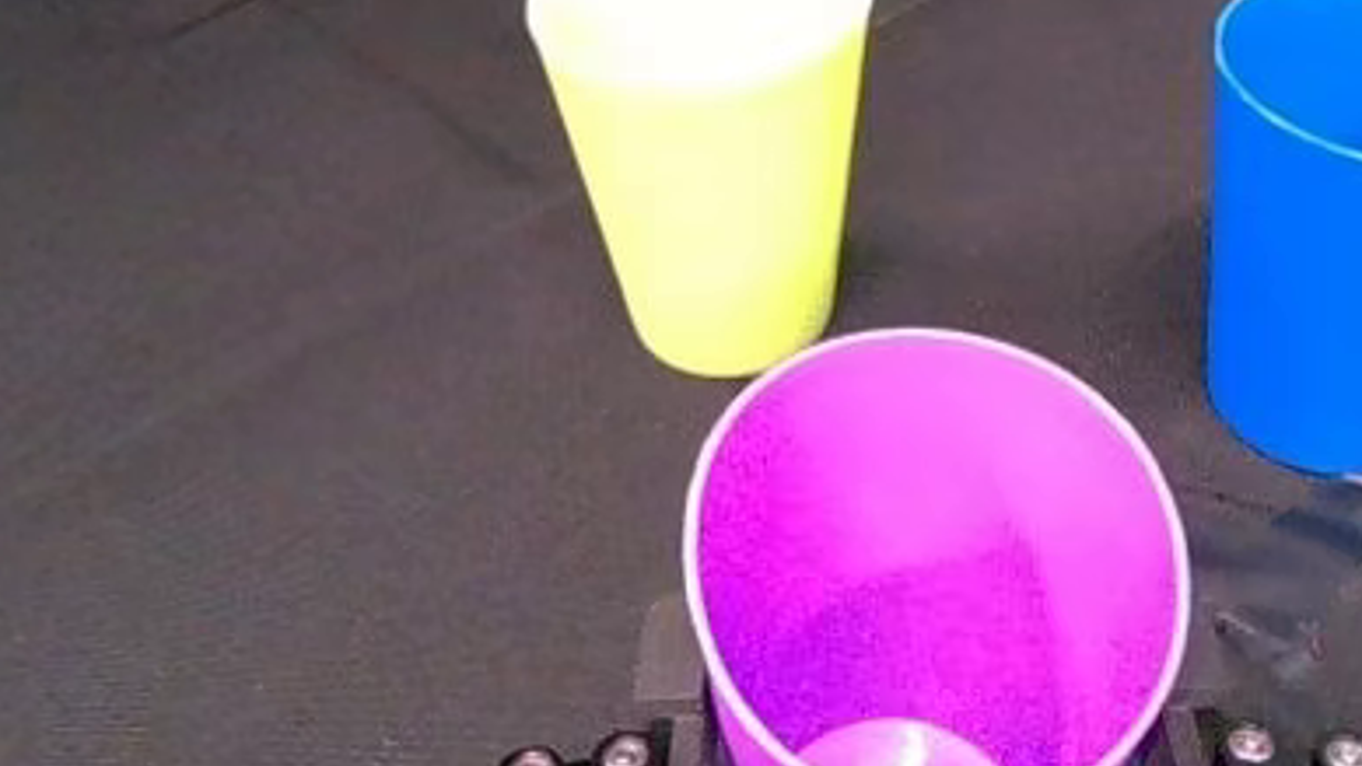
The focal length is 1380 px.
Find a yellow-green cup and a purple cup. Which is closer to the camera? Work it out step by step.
Yellow-green cup: pixel (702, 29), depth ≈ 28.8 cm
Purple cup: pixel (936, 554), depth ≈ 18.9 cm
Depths: 18.9 < 28.8
Closer: purple cup
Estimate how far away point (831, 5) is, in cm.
26.6
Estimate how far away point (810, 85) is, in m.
0.240
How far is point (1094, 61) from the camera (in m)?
0.378
